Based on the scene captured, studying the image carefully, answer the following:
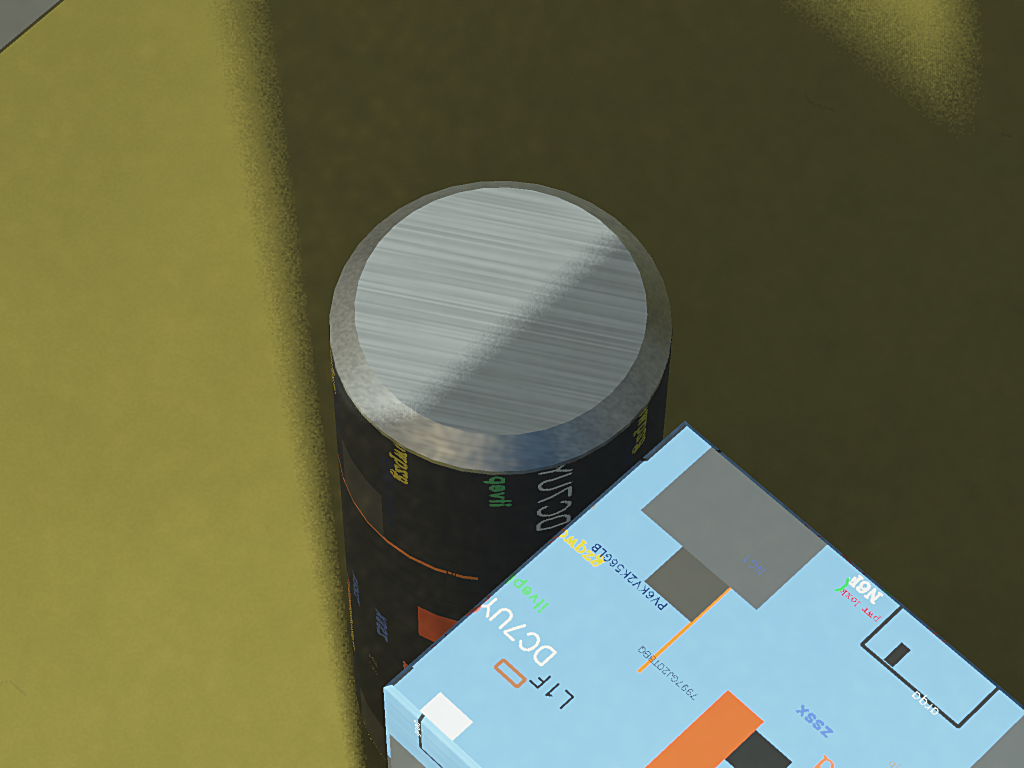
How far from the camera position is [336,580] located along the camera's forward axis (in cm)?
63.8

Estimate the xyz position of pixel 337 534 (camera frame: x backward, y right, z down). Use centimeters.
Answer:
(-64.3, -3.4, 2.9)

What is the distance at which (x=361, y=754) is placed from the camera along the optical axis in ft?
2.032

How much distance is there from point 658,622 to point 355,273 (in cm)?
9.5

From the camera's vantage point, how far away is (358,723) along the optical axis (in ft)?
2.043

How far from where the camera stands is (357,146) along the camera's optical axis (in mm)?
690

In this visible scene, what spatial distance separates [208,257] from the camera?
67.6cm

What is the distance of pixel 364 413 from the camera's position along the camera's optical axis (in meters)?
0.506

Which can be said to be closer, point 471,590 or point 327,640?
point 471,590

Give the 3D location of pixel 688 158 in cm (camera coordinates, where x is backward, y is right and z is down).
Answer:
(-68.9, 3.6, -4.7)

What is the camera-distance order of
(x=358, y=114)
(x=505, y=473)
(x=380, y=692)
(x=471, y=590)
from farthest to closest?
(x=358, y=114), (x=380, y=692), (x=471, y=590), (x=505, y=473)

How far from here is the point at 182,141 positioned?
27.19 inches

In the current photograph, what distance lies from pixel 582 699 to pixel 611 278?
0.093m

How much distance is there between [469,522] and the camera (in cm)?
51.6

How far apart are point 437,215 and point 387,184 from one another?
16.6 cm

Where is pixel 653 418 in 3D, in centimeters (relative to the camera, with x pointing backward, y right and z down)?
(-51.7, 2.2, 0.5)

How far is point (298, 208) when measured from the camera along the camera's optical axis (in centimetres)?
68.2

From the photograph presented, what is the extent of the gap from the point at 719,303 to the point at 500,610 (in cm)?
23.1

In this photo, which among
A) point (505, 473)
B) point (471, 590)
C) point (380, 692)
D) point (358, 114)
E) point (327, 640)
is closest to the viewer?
point (505, 473)

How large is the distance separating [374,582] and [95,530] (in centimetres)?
10.7

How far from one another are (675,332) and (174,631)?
0.386ft

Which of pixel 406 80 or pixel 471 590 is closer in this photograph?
pixel 471 590

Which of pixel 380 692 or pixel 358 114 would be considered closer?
pixel 380 692
